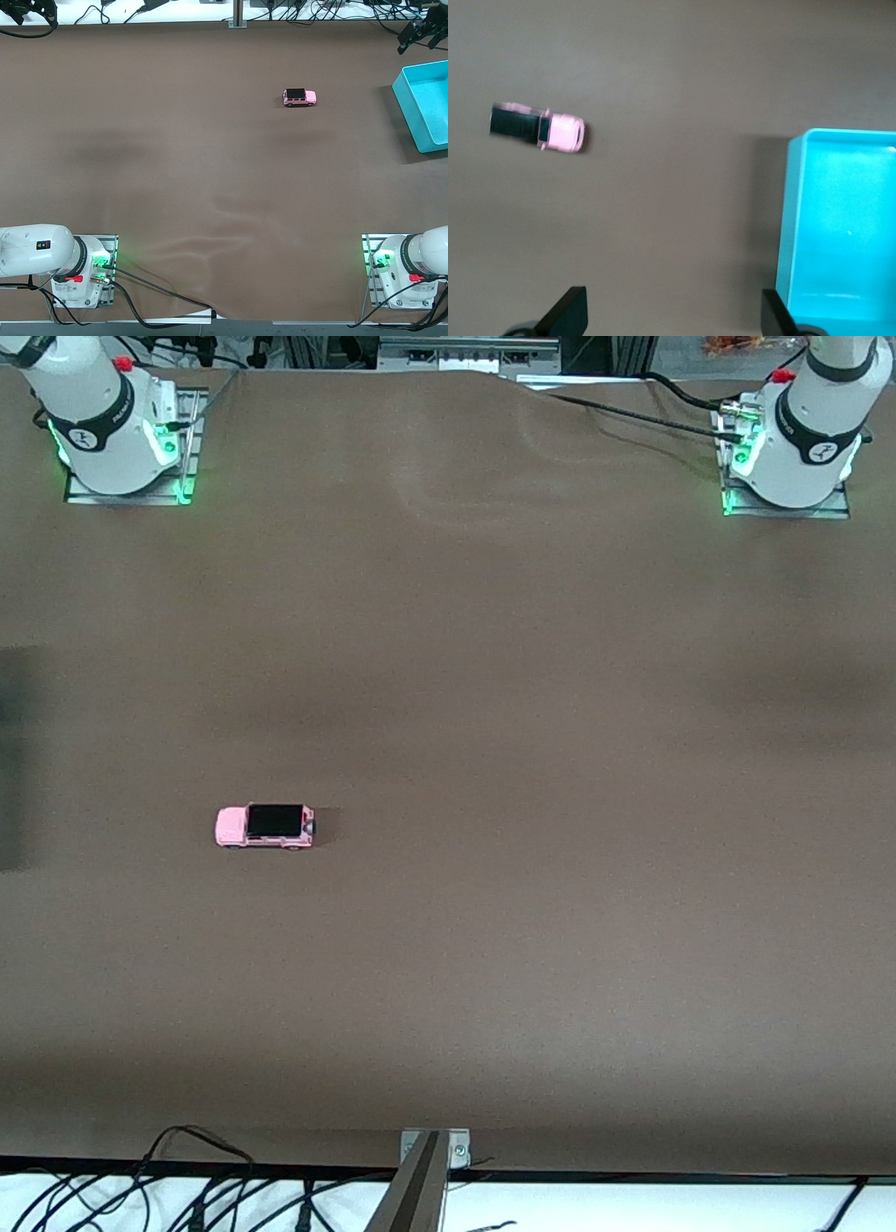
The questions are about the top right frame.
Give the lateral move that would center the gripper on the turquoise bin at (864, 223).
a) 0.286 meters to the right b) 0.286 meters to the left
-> a
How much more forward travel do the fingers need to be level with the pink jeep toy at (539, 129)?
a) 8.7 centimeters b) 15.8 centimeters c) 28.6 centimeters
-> c
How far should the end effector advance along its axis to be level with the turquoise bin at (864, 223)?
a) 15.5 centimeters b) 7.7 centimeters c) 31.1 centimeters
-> c
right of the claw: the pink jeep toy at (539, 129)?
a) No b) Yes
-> a
